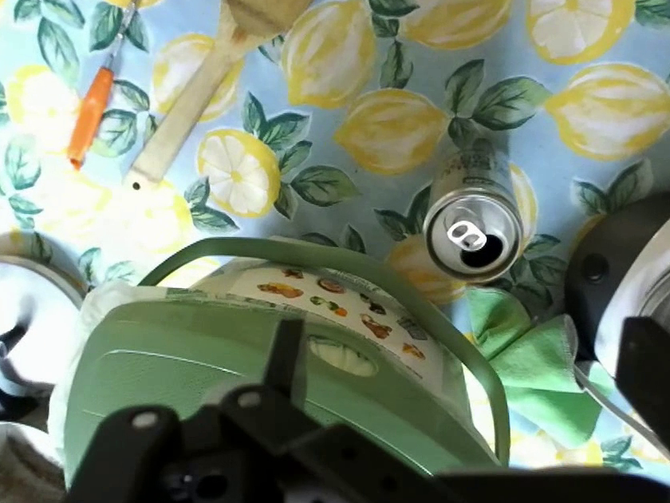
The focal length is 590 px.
- the handle at <320, 256>-the can at <475, 208> closer to camera: the can
- point <365, 404> or point <6, 428> in front: point <365, 404>
- nearer the camera, point <6, 476> or point <88, 139>: point <88, 139>
- depth to point <576, 311>: 0.459m
- range the can at <475, 208> to the handle at <320, 256>: 0.142m
